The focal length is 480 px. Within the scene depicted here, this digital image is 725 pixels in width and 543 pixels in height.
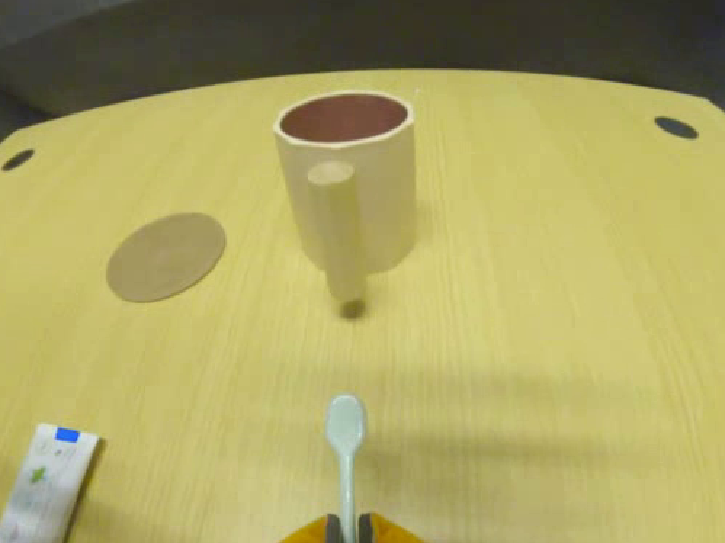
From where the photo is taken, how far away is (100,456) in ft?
0.673

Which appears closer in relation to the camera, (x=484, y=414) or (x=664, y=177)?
(x=484, y=414)

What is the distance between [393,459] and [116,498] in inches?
5.73

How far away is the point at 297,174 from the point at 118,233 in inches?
7.66

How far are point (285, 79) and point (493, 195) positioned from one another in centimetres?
38.0

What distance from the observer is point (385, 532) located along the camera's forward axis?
0.119m

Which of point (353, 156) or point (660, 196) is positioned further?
point (660, 196)

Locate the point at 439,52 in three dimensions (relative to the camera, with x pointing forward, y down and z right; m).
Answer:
(0.539, -0.326, 0.099)

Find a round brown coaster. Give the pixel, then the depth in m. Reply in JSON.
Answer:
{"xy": [166, 256], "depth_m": 0.318}

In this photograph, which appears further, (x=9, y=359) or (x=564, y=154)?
(x=564, y=154)

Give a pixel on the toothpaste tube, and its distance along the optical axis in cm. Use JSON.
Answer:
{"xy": [41, 500], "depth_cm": 17.4}

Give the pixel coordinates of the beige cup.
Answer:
(355, 182)

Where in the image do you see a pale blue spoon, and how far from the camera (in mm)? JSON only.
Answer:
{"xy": [345, 427], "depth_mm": 151}

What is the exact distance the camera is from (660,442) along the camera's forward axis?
188 mm

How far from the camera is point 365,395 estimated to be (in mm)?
226

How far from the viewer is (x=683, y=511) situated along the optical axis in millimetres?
157

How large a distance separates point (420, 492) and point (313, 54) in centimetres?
58.0

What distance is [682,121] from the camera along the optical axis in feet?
1.475

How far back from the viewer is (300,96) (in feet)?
1.693

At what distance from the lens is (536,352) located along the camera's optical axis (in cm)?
23.7

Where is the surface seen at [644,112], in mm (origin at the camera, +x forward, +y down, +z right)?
(460, -230, 340)
